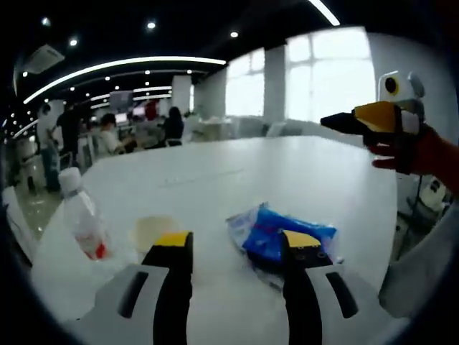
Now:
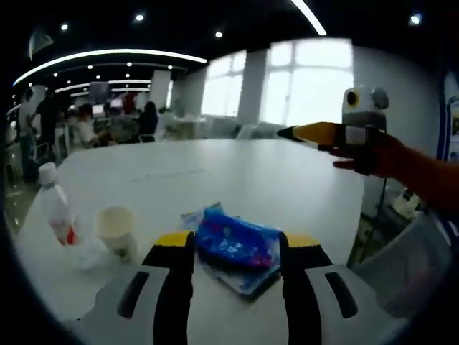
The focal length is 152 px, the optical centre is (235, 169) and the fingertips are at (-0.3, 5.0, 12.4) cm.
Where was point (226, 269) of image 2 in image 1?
[280, 272]
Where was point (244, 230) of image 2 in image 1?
[299, 229]
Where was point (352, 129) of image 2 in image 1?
[407, 114]
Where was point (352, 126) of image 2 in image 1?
[407, 111]
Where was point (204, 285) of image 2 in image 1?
[253, 290]
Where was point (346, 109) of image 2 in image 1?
[387, 97]
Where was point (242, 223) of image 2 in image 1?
[296, 222]
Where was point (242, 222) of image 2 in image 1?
[295, 221]
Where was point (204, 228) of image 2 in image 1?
[257, 231]
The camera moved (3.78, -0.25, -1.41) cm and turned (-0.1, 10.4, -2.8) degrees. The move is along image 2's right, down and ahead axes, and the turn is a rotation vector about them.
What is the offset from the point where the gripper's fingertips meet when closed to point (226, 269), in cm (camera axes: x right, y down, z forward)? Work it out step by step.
Match in image 1: (280, 272)
Lens distortion: too large to triangulate
Estimated depth ≈ 20.1 cm
Right of the camera ≈ -1.4 cm
Down from the camera ≈ 15.6 cm
From the fingertips = (right, down, depth) - fingertips = (-1.4, 15.6, 20.1) - (-0.3, 5.0, 12.4) = (-1.1, 10.6, 7.7) cm
Between the fingers? no
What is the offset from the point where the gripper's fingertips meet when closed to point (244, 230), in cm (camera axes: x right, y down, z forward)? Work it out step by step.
Match in image 1: (299, 229)
Lens distortion: too large to triangulate
Estimated depth ≈ 23.4 cm
Right of the camera ≈ 1.5 cm
Down from the camera ≈ 10.0 cm
From the fingertips = (right, down, depth) - fingertips = (1.5, 10.0, 23.4) - (-0.3, 5.0, 12.4) = (1.8, 5.0, 11.0) cm
Between the fingers? no
